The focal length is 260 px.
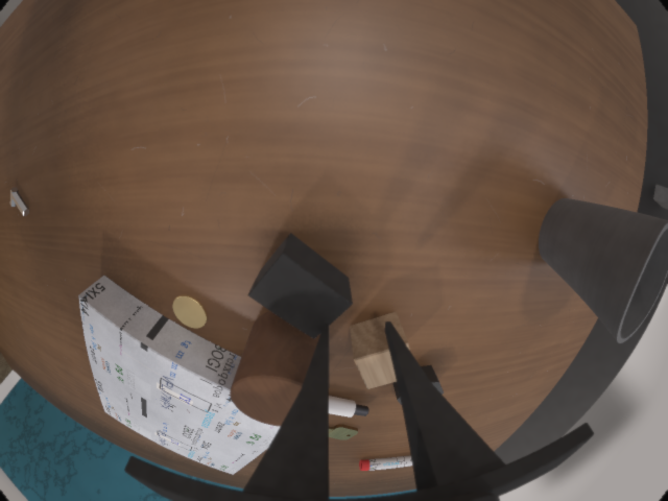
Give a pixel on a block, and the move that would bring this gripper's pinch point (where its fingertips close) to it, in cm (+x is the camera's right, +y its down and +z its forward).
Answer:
(302,287), offset (-2.4, -2.0, -0.8)

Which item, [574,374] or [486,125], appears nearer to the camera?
[486,125]

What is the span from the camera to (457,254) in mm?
132

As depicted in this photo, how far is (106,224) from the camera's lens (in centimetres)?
11.9

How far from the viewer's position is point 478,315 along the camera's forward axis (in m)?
0.150

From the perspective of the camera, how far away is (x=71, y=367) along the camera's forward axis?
18.6 centimetres

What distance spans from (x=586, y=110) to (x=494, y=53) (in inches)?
3.50

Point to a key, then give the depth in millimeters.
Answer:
[342, 431], 195 millimeters

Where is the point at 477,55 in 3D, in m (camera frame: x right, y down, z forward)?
(0.074, -0.100, 0.090)

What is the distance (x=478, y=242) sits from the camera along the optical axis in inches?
5.11

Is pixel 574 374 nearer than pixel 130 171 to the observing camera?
No

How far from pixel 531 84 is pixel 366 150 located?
11.2 cm

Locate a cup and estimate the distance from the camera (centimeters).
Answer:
[599,259], 7.5 centimeters

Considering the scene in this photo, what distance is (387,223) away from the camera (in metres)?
0.125

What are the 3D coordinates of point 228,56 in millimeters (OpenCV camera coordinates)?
(-51, -92, 90)

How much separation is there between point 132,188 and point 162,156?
30mm

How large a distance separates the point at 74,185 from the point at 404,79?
214mm

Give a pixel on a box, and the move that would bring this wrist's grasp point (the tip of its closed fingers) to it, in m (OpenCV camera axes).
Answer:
[167,381], offset (-0.122, 0.052, 0.014)

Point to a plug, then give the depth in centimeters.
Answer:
(346,407), 16.7 centimeters

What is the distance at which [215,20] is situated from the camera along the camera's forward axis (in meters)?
0.080

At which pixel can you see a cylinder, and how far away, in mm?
[271,370], 99 mm

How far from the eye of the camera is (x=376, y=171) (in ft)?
0.376

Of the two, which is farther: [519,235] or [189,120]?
[519,235]
